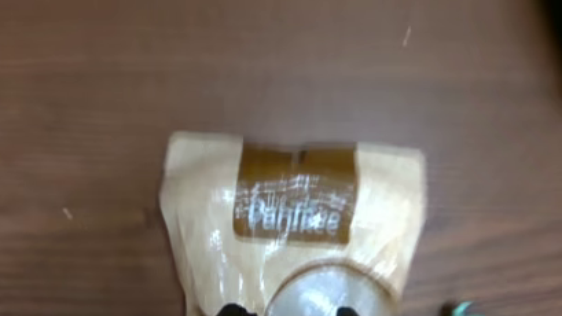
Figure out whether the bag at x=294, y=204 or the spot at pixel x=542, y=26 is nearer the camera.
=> The bag at x=294, y=204
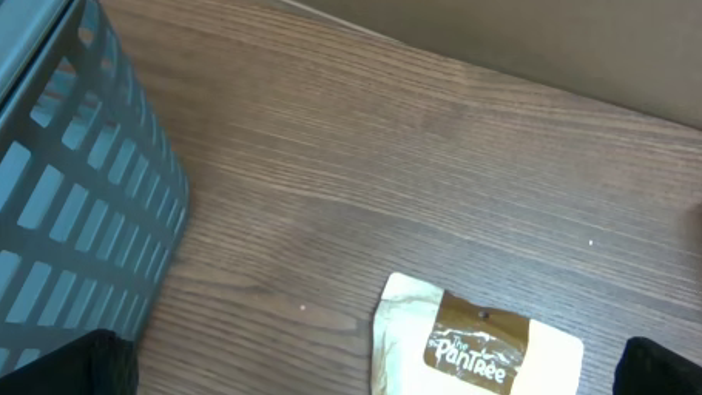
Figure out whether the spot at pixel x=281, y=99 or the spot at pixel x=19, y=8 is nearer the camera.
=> The spot at pixel x=19, y=8
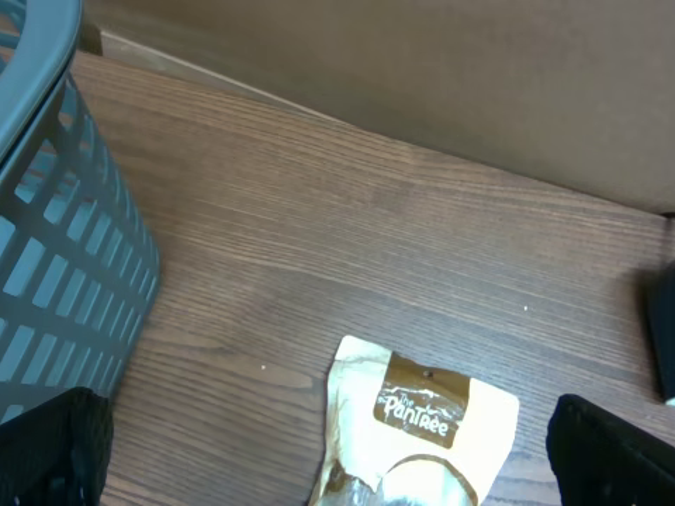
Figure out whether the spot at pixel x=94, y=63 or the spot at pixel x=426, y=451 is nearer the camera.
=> The spot at pixel x=426, y=451
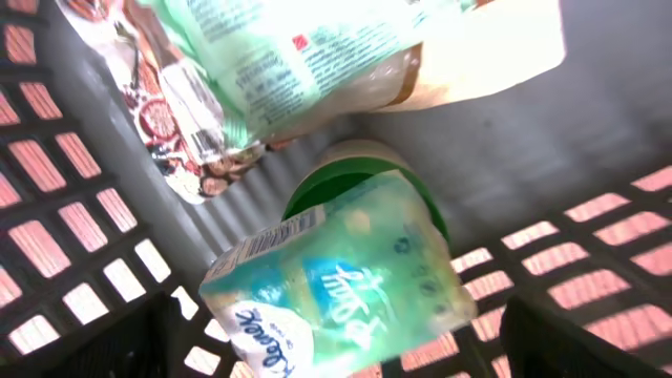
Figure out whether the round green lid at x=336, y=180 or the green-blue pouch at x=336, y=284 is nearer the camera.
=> The green-blue pouch
